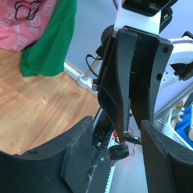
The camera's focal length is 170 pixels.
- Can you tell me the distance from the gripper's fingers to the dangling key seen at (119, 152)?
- 0.061m in a straight line.
